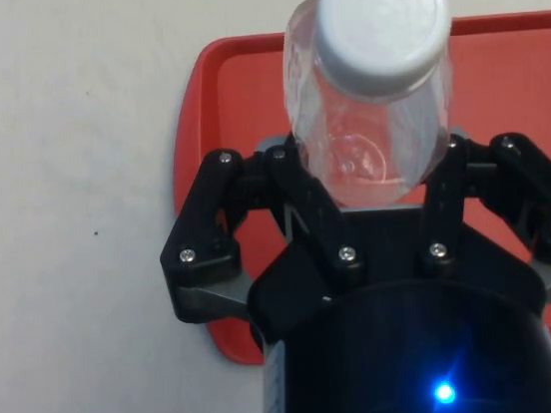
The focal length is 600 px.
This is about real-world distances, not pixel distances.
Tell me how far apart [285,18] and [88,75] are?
0.566ft

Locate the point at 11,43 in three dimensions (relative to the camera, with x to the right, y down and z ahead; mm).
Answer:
(-222, -138, 519)

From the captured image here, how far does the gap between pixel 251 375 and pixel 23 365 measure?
179 millimetres

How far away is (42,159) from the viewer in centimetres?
50.5

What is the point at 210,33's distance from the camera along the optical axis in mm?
514

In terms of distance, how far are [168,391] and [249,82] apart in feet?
0.844

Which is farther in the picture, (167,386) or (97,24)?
(97,24)

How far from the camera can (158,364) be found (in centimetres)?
48.0

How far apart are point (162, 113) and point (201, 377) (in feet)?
0.711

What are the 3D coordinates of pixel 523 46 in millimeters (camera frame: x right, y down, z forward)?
(205, -133, 504)

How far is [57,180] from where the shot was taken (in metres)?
0.502

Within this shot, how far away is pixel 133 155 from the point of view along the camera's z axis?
1.650 feet

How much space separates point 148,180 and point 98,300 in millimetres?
104

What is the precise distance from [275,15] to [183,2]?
0.080 meters

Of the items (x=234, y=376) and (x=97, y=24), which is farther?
(x=97, y=24)

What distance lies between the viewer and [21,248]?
1.627 feet

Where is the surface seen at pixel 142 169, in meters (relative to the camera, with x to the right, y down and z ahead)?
(-0.110, -0.031, 0.501)

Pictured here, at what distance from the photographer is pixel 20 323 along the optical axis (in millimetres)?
488

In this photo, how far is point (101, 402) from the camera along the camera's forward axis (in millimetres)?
478

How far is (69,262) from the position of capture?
0.493m

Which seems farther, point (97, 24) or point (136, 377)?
point (97, 24)
